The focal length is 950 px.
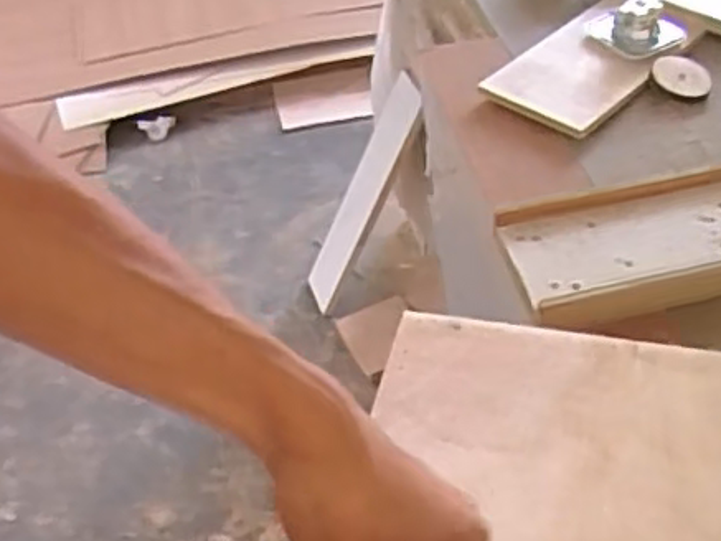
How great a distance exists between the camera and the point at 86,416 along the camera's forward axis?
1.653 metres

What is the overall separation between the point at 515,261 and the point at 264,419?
33.5 cm

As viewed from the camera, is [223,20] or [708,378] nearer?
[708,378]

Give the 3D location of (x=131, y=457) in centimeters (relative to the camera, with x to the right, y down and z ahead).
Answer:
(-36.3, 29.7, 158.9)

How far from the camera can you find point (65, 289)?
38.1cm

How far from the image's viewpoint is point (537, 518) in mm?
541

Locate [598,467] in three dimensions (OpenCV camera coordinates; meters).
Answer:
(0.140, 0.116, 0.557)

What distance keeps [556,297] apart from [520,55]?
1.007 feet

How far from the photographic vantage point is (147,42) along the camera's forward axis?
7.945ft

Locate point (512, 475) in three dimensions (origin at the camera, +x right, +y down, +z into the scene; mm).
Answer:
(91, 121, 565)

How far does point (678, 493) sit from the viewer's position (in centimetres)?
53.9

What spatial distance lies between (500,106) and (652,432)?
0.385 metres

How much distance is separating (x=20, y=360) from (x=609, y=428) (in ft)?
4.755

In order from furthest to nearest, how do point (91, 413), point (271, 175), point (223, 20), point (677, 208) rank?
point (223, 20) → point (271, 175) → point (91, 413) → point (677, 208)

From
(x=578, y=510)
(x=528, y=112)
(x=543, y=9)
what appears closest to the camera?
(x=578, y=510)

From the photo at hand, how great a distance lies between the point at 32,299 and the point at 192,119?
1922 millimetres

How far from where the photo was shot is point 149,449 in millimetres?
1588

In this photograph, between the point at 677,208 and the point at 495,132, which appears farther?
the point at 495,132

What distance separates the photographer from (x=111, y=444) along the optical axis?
1.617 m

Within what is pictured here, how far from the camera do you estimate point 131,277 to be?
388mm

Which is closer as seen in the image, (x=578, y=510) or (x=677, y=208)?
(x=578, y=510)

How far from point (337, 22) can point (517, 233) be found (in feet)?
5.374

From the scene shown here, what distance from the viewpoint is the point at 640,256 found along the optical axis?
690 millimetres
